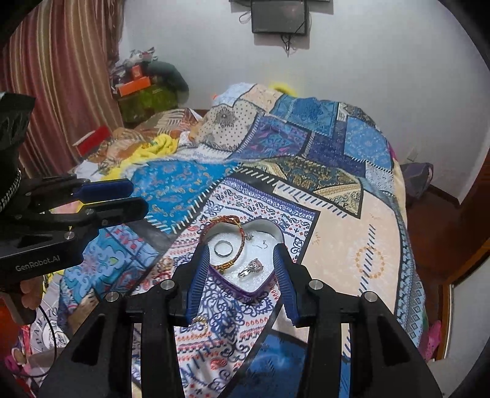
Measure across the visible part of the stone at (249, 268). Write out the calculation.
Physical span ≈ 2.8 cm
Edges: (237, 274), (261, 263)
Span in the image = √((261 − 237)² + (274 − 263)²) = 26 px
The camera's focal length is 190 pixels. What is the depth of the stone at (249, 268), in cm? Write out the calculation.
Depth = focal length × physical span ÷ span in the image = 190 × 2.8 ÷ 26 = 20.5 cm
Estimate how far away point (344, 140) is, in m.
0.583
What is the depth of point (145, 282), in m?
0.215
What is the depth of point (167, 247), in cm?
25.1
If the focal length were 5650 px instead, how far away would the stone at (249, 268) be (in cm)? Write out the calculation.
Depth = focal length × physical span ÷ span in the image = 5650 × 2.8 ÷ 26 = 608.5 cm
